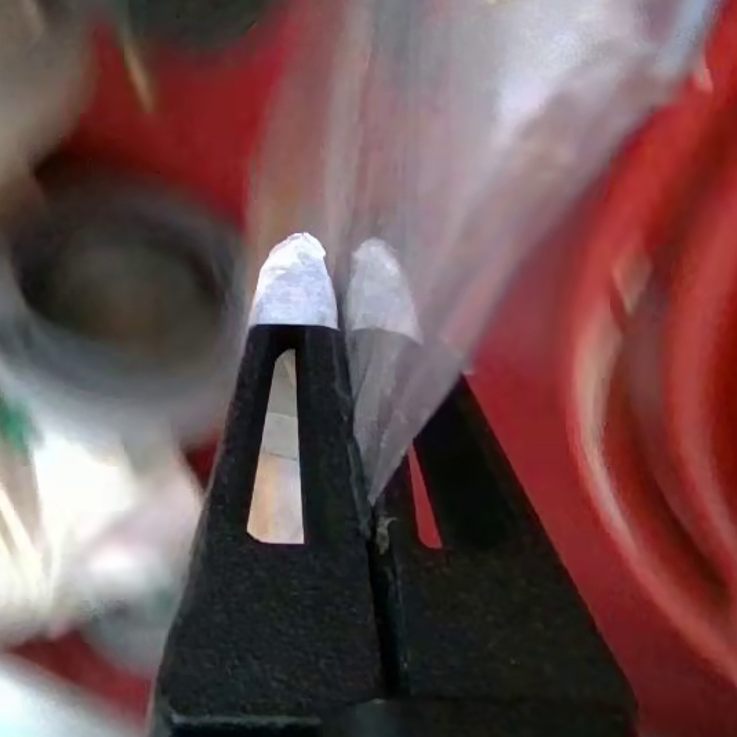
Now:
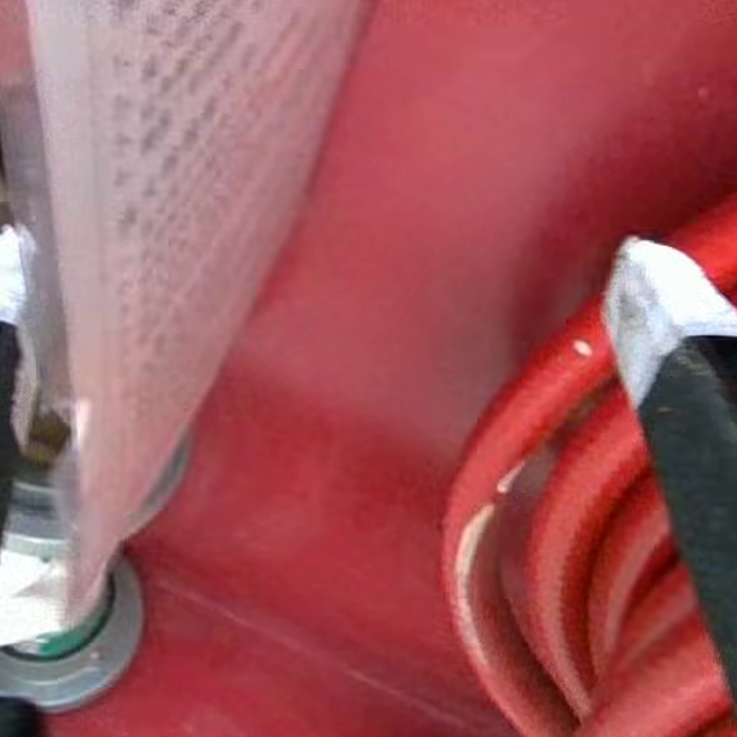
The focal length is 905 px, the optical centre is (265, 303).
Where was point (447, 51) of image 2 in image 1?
out of view
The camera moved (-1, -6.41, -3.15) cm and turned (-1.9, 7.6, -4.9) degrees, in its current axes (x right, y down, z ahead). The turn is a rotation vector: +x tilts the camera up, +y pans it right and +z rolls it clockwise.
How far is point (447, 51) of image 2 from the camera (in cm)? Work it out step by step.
Same point in image 1: out of view, so can't triangulate
Depth by eye ~ 22.9 cm
